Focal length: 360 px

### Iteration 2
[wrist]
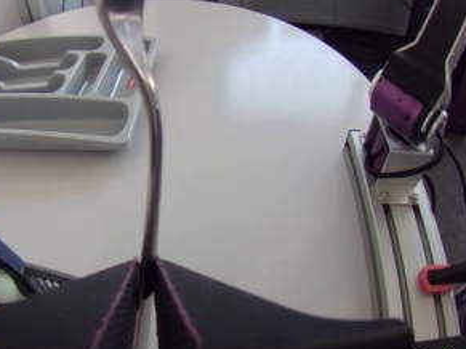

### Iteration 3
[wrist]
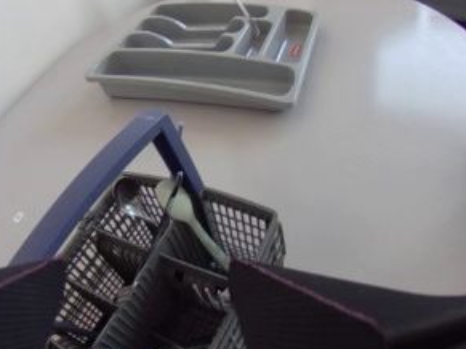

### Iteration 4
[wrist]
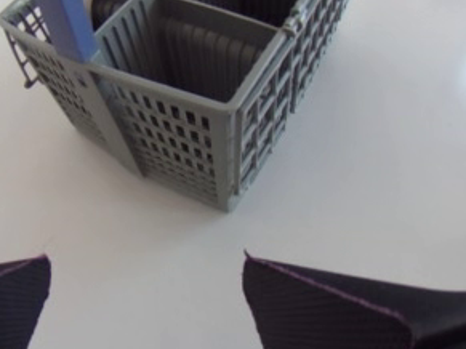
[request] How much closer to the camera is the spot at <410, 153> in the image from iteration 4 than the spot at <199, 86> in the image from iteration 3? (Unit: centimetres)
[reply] 25.3
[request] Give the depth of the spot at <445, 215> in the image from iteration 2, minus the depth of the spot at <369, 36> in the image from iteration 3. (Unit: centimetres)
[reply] 67.4
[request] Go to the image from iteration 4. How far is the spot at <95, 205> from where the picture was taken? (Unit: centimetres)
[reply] 23.5
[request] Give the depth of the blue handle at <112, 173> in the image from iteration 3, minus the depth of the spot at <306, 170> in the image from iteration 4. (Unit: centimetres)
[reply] -6.2
